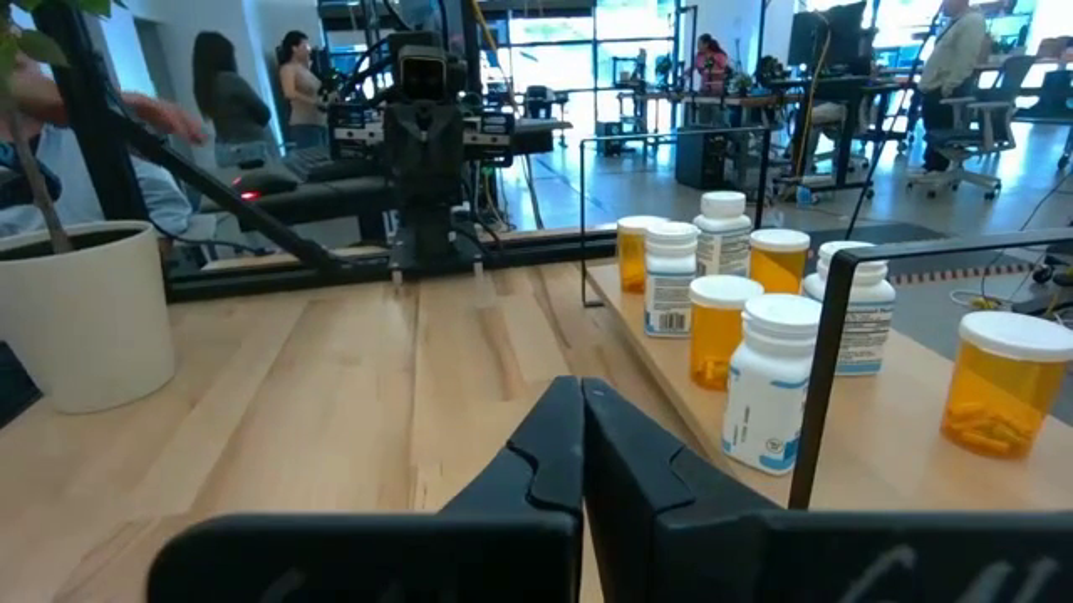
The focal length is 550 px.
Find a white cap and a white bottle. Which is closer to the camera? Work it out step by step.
White cap: pixel (721, 292), depth: about 33.9 cm
White bottle: pixel (773, 357), depth: about 26.2 cm
Comparison: 26.2 < 33.9
Closer: white bottle
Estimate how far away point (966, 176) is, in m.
3.70
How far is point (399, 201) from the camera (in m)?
0.70
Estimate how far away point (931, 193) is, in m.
3.72
